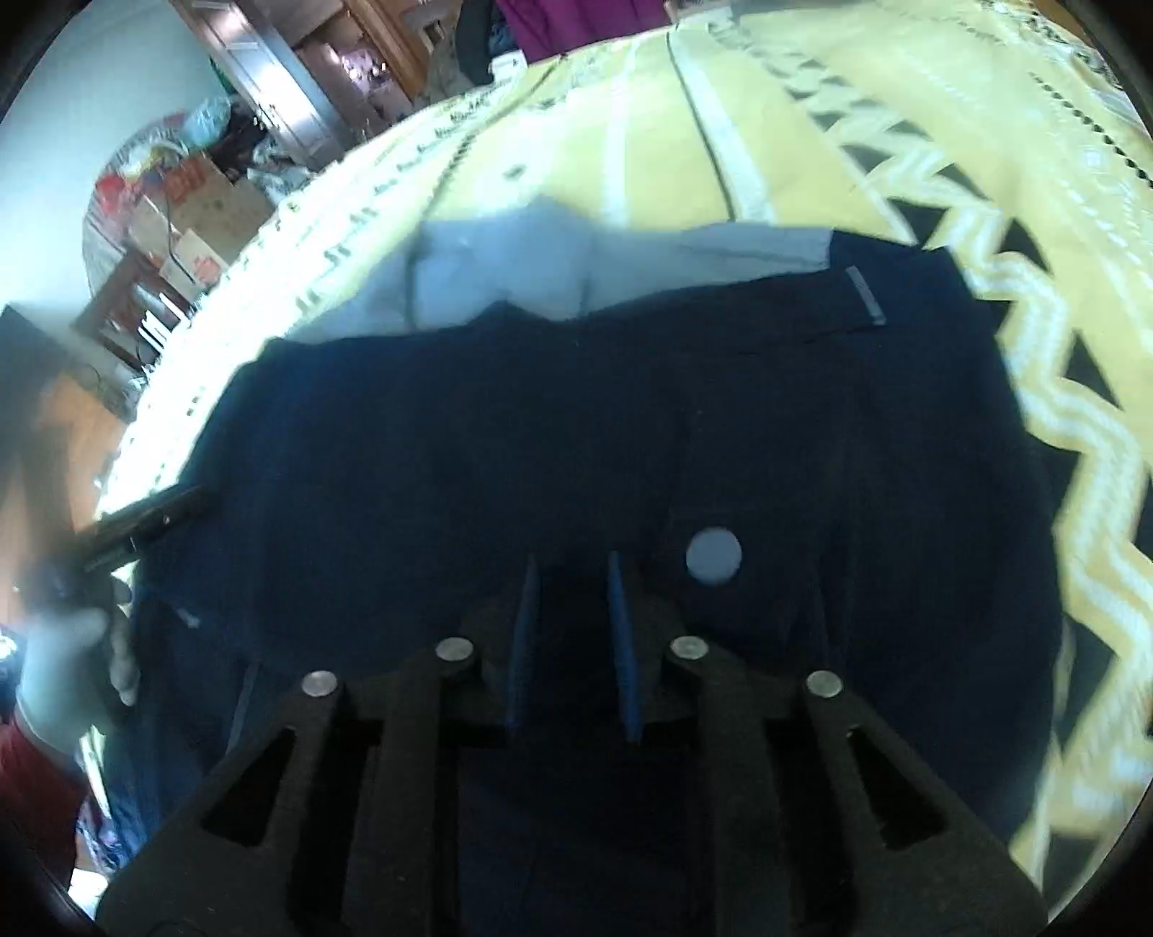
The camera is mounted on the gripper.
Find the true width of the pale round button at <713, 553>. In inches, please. About 0.7 in.
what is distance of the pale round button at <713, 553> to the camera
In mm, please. About 123 mm.
